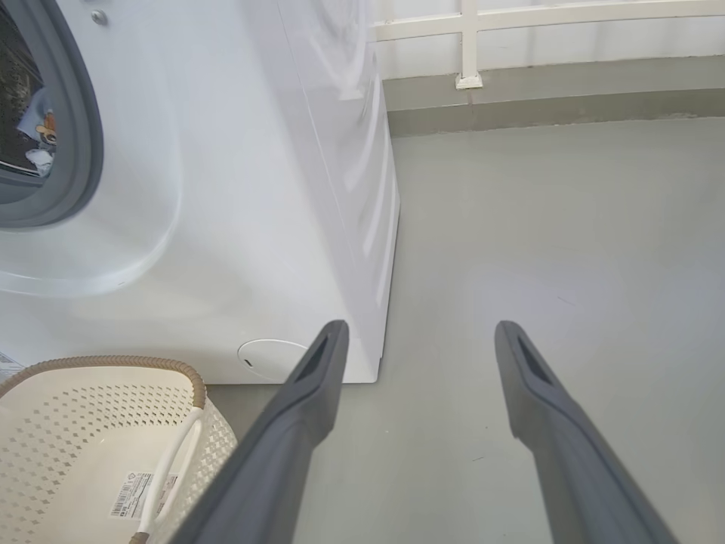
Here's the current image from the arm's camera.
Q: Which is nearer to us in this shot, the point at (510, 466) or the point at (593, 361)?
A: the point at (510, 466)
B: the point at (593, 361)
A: A
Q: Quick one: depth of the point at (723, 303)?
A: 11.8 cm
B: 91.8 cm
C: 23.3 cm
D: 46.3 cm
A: D
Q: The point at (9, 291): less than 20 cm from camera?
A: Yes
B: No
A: B
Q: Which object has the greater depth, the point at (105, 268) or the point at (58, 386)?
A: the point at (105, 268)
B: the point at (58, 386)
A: B
